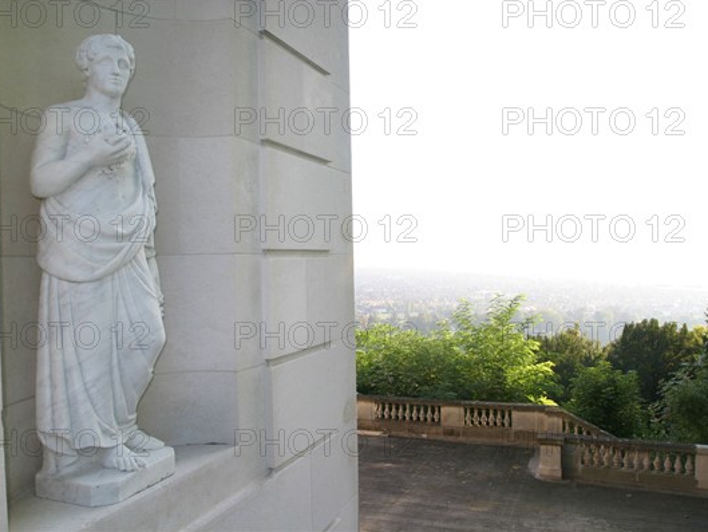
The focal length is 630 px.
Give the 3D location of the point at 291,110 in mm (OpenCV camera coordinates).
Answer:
(-549, -1357, 5482)

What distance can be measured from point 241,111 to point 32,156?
1.69 meters

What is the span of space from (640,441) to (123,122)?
11.4 metres

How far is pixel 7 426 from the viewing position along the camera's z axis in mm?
3835

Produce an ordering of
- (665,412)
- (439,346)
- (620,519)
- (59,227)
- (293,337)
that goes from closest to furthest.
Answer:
(59,227)
(293,337)
(620,519)
(665,412)
(439,346)

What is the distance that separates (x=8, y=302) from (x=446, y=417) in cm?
1242

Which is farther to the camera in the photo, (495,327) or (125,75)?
(495,327)

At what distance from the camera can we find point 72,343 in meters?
3.54

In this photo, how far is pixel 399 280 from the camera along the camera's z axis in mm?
21210

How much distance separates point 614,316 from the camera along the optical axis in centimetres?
2585

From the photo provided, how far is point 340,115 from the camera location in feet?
21.3

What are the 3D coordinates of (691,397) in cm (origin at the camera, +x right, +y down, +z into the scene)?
(733, 285, 1348)

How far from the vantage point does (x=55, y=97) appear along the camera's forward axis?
4216mm

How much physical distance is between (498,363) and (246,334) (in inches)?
517

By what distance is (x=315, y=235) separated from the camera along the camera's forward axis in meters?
5.93

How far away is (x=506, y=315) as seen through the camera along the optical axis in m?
18.2

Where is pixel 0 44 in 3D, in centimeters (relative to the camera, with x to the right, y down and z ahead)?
(-216, -135, 386)

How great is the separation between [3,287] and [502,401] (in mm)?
14222

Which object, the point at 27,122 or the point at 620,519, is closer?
the point at 27,122

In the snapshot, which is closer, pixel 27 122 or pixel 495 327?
pixel 27 122

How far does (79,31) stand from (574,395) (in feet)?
47.2

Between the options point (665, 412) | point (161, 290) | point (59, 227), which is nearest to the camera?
point (59, 227)

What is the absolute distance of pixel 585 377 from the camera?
15.7m
